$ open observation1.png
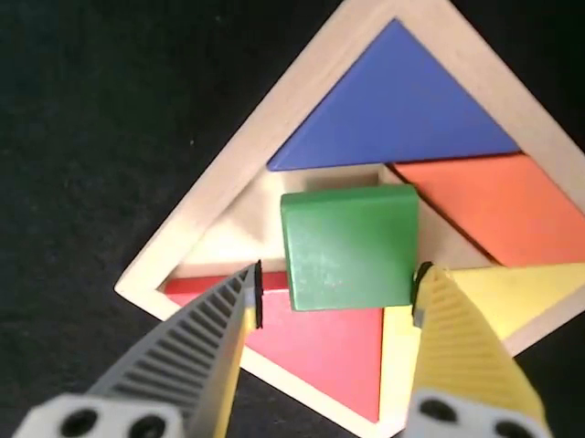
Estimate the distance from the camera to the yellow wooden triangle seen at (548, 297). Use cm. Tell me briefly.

Close to 13.5 centimeters.

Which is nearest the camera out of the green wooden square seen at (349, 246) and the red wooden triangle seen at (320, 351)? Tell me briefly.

The green wooden square is the nearer one.

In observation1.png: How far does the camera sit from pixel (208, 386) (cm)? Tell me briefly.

Looks like 8.2 centimeters.

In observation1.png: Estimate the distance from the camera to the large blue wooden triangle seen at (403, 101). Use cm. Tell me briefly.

10.5 centimeters from the camera.

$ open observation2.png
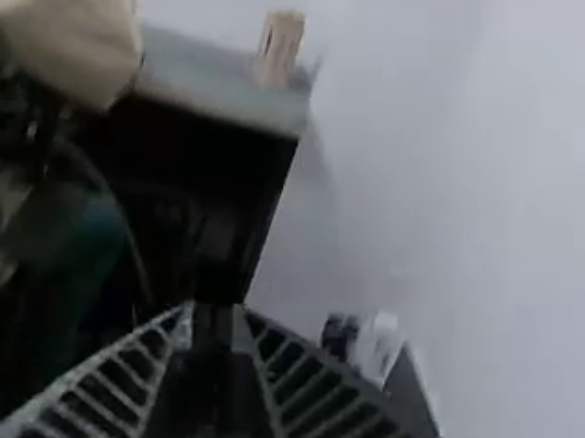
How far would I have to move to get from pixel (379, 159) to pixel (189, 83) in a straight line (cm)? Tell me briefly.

Around 39.0 centimeters, point to point.

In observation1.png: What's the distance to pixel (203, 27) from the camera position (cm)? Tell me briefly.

10.3 centimeters or so.

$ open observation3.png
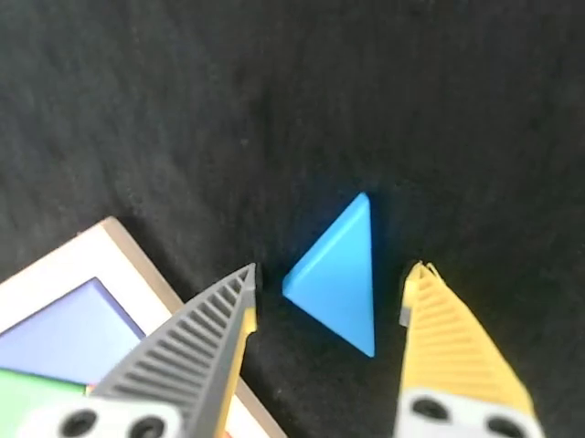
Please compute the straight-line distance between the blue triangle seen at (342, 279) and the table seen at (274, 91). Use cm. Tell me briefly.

The distance is about 5.1 centimeters.

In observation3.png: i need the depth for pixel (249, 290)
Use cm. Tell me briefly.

I'd say 11.0 centimeters.

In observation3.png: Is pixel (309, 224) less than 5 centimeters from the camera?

No.

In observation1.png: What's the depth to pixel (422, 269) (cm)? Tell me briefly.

Maybe 12.1 centimeters.

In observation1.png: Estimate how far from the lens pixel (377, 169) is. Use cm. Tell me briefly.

The depth is 11.9 centimeters.

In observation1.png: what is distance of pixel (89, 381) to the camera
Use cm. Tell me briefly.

It's about 16.2 centimeters away.

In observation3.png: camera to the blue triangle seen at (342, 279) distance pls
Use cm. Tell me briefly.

11.0 centimeters from the camera.

